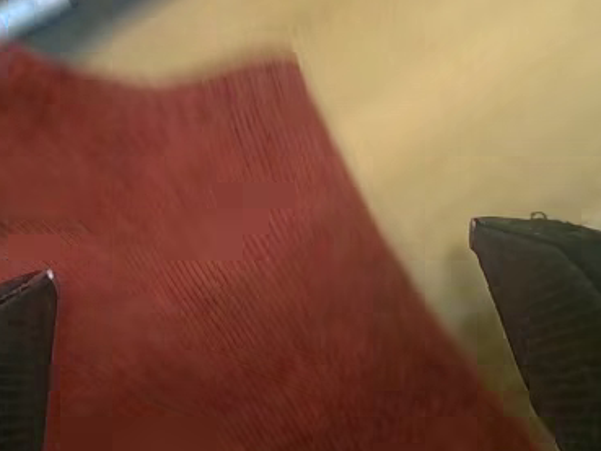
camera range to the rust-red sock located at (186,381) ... 10.9 centimeters
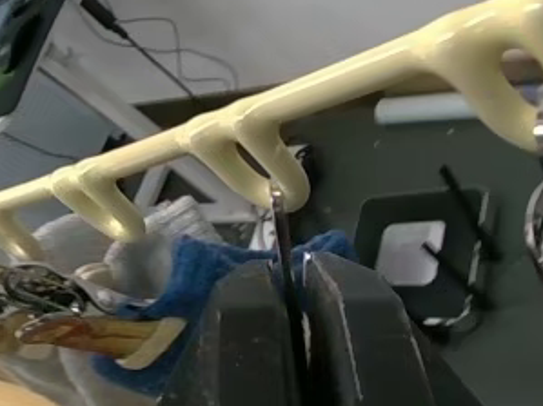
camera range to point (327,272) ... 9.0 centimeters
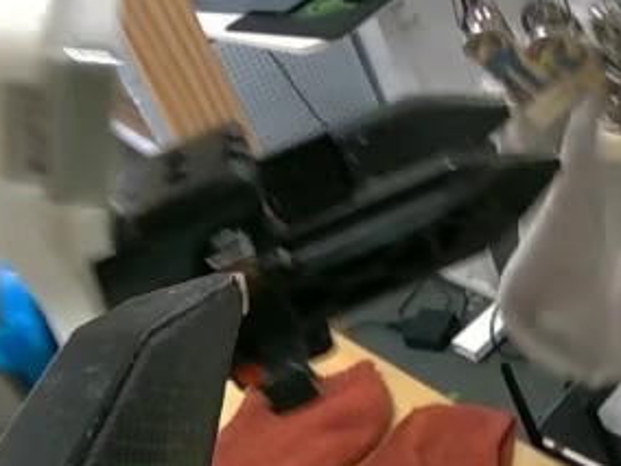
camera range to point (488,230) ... 21.0 centimeters
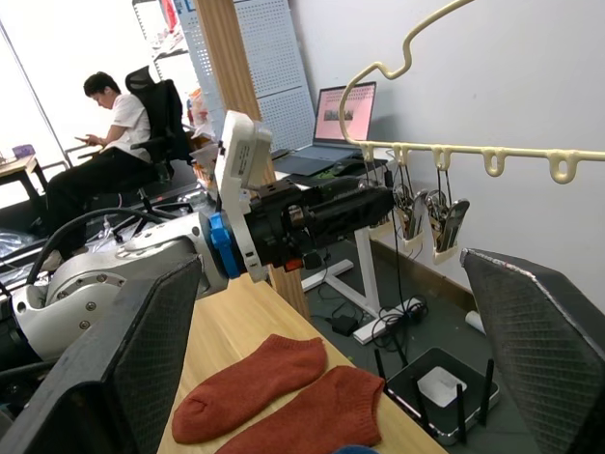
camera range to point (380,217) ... 29.2 centimeters
